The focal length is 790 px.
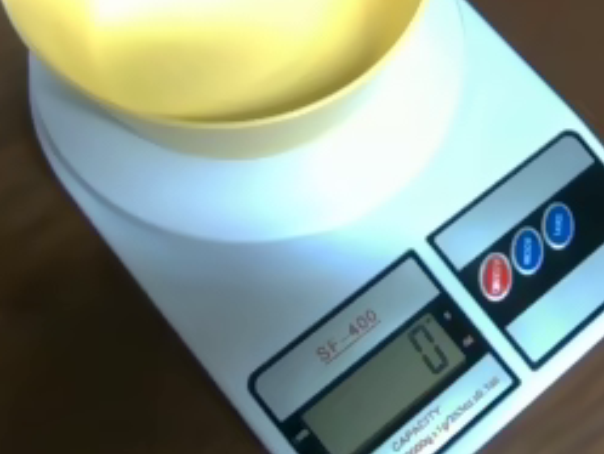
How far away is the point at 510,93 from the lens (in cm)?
27.3

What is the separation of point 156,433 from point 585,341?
5.59 inches

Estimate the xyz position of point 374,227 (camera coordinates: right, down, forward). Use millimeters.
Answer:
(24, 0, 256)

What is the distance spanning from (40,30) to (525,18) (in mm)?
183

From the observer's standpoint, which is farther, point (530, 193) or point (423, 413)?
point (530, 193)

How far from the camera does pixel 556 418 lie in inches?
9.92

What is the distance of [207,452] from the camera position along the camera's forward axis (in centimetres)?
25.4

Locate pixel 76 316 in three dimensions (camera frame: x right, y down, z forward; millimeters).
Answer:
(-73, 30, 273)

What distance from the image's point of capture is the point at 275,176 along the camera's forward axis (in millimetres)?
248

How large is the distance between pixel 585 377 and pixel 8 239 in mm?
202

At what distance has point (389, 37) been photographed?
238 millimetres

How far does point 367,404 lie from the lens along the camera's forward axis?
0.786ft

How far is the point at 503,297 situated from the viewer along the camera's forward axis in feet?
0.823

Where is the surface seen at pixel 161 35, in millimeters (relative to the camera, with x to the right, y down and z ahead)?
(-43, -61, 262)

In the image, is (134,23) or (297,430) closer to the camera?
(297,430)

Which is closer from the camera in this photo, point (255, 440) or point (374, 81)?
point (374, 81)

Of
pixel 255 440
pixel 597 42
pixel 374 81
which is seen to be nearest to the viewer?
pixel 374 81

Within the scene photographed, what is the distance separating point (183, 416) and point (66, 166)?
88 mm

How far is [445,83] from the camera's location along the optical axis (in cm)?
26.3

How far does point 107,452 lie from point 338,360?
0.259ft

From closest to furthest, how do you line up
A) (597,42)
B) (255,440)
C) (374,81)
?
(374,81) < (255,440) < (597,42)

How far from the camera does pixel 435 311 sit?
248 millimetres

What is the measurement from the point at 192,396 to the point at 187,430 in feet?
0.036
